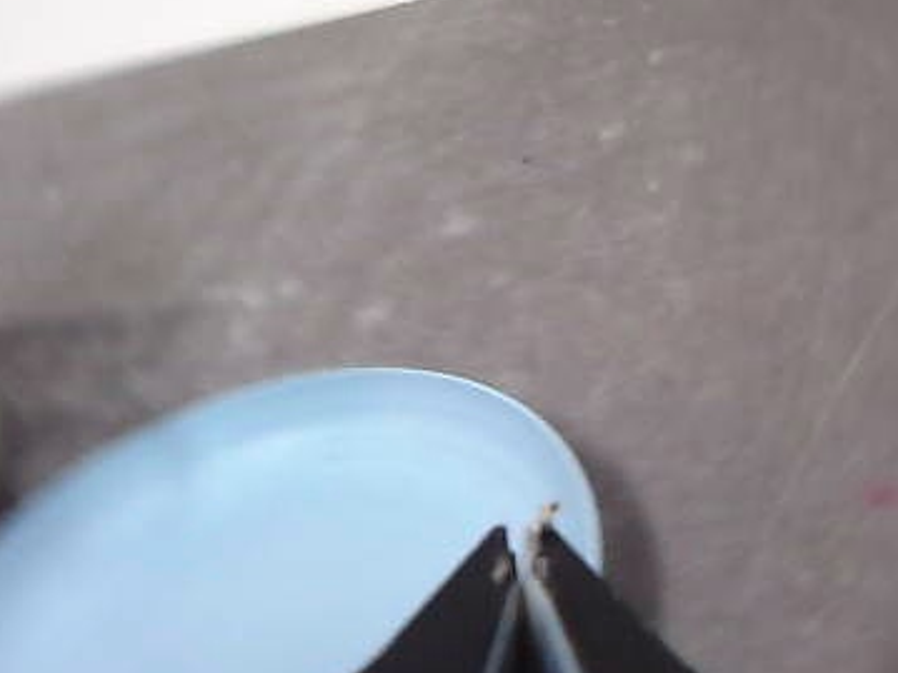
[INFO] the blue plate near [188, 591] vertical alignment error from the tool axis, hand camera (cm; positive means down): 12
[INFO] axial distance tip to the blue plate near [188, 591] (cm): 17
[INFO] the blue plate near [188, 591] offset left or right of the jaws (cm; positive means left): 10
